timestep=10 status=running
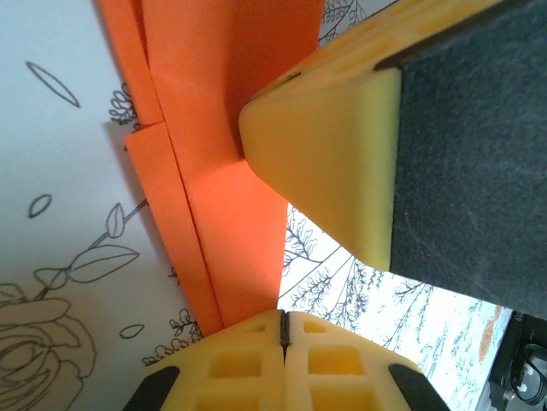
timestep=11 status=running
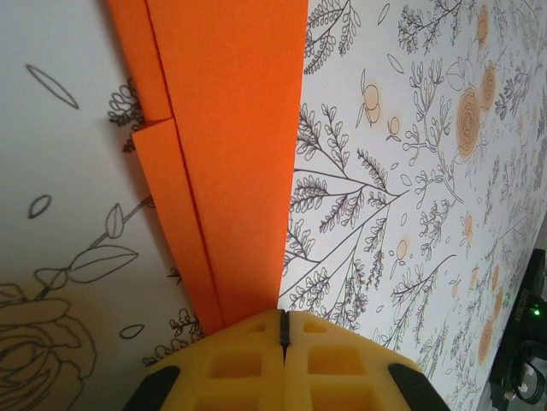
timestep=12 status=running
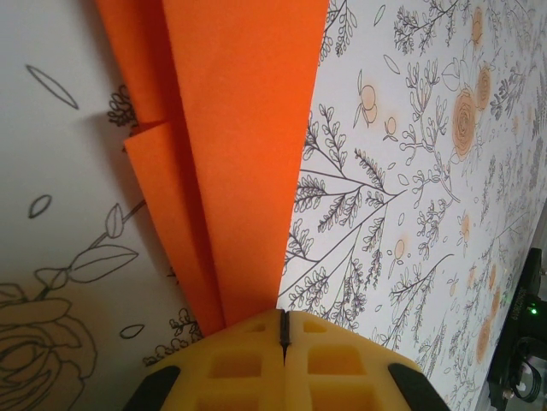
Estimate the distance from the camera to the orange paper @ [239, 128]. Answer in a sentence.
The camera is separated from the orange paper @ [239, 128] by 66 mm.
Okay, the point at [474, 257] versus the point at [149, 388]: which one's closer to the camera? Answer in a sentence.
In the depth comparison of the point at [474, 257] and the point at [149, 388], the closer one is the point at [149, 388].
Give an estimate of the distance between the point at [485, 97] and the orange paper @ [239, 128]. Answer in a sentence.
The estimated distance from the orange paper @ [239, 128] to the point at [485, 97] is 218 mm.
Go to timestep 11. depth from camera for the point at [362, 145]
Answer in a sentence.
The z-distance from the camera to the point at [362, 145] is 118 mm.
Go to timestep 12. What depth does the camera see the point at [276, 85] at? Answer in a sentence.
The range from the camera to the point at [276, 85] is 68 mm.
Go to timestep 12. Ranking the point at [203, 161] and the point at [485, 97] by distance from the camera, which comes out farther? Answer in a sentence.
Comparing the point at [485, 97] and the point at [203, 161], the more distant object is the point at [485, 97].
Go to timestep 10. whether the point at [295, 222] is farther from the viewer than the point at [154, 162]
Yes.
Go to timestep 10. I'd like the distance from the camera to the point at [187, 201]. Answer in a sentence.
Along the camera's viewing axis, the point at [187, 201] is 70 mm out.
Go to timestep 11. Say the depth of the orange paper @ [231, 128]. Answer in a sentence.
The camera is separated from the orange paper @ [231, 128] by 72 mm.
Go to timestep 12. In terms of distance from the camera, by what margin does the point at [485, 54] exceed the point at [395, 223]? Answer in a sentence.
Subtracting the depth of the point at [395, 223] from that of the point at [485, 54] gives 63 mm.
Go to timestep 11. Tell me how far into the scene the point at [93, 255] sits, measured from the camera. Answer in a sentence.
The distance from the camera to the point at [93, 255] is 60 mm.
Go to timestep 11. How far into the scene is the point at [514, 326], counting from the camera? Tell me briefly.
The point at [514, 326] is at a depth of 354 mm.
